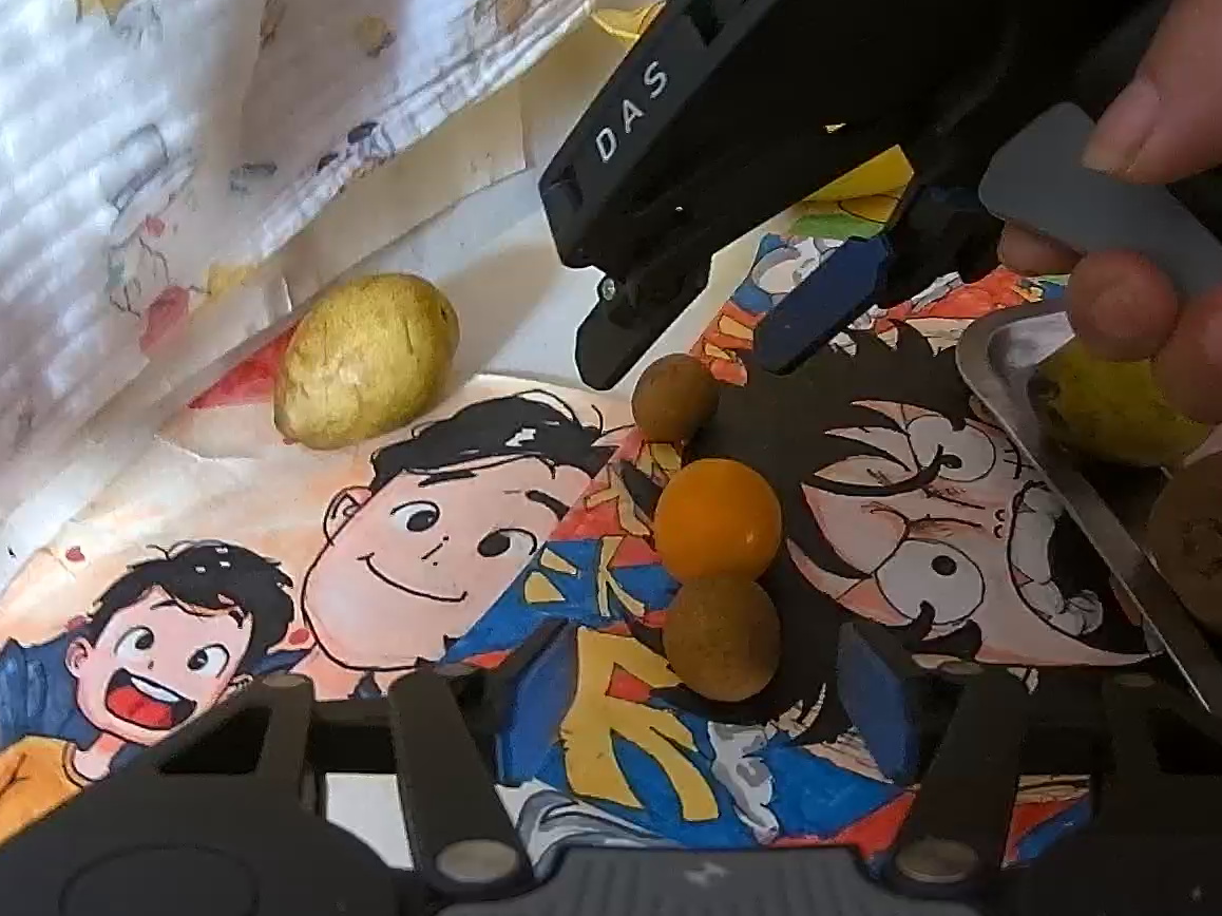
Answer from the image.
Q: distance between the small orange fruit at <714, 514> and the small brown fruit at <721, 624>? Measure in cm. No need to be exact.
3cm

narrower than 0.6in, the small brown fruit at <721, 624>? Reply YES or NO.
NO

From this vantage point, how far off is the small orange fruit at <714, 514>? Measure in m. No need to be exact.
0.19m

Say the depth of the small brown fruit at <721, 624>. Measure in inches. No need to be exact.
7in

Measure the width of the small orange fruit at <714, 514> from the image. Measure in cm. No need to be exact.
3cm

